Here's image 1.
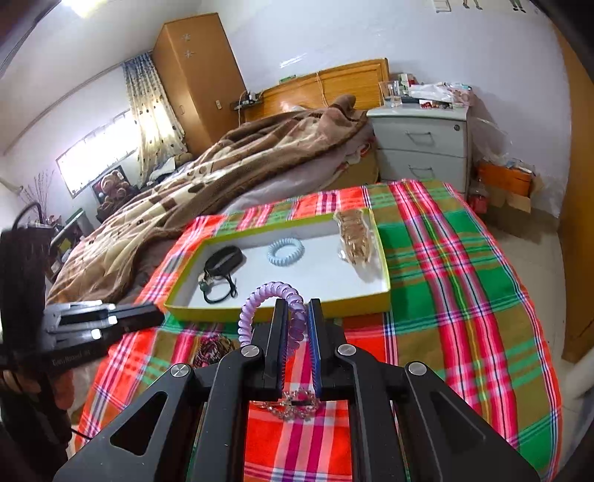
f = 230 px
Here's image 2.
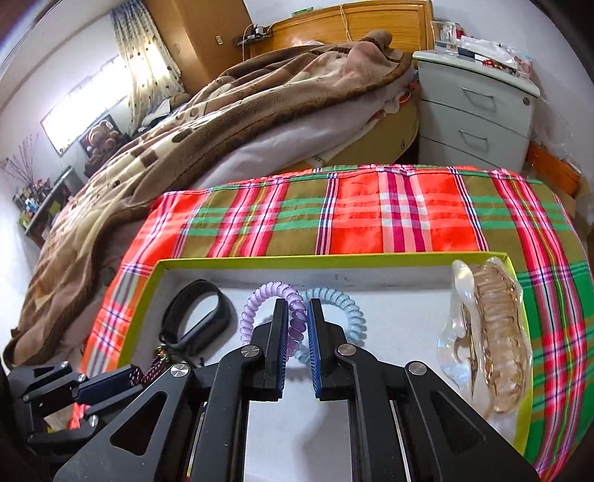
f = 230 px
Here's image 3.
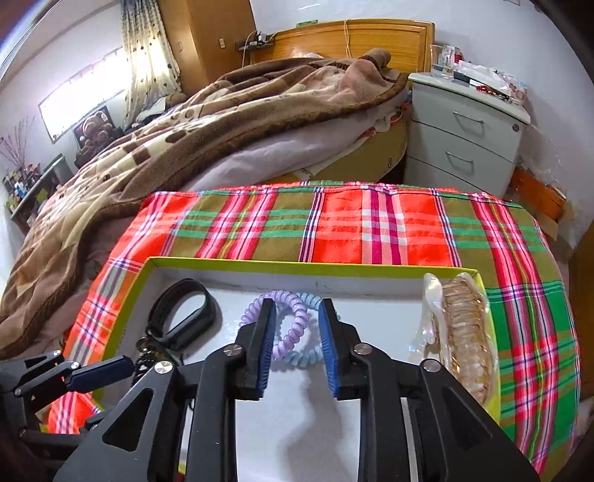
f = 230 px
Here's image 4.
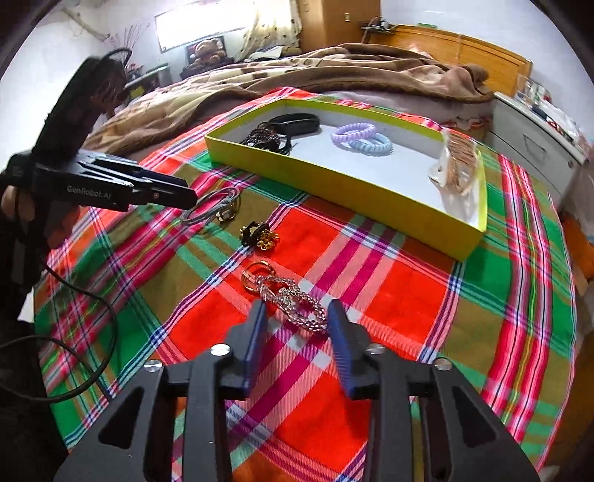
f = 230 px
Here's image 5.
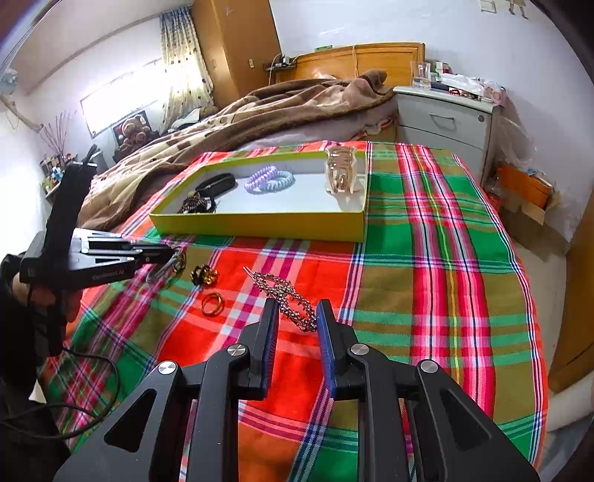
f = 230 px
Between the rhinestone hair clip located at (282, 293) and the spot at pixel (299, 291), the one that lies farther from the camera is the spot at pixel (299, 291).
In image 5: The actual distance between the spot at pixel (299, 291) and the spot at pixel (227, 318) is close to 6.2 cm.
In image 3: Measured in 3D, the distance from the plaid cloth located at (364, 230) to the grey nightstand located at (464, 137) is 62.4 cm.
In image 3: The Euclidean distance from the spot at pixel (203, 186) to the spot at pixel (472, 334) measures 44.5 cm.
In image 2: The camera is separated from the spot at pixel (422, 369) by 6.2 cm.
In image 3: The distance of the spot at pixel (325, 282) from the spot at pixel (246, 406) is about 10.3 cm.
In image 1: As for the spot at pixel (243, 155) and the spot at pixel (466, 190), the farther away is the spot at pixel (243, 155).
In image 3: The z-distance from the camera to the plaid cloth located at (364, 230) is 19.7 cm.
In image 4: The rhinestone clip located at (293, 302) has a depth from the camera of 13.0 cm.
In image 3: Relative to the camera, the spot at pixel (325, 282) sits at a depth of 15.9 cm.
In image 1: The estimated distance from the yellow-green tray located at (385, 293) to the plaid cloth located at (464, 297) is 9.5 cm.
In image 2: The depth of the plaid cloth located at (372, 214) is 18.2 cm.
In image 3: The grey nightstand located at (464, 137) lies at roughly 48.8 cm from the camera.
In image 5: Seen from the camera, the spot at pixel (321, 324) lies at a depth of 9.8 cm.
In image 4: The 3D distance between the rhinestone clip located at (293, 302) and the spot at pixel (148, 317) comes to 10.0 cm.
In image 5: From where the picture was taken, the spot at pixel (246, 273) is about 19.9 cm away.
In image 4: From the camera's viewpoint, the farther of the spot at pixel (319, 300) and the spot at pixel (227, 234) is the spot at pixel (227, 234).
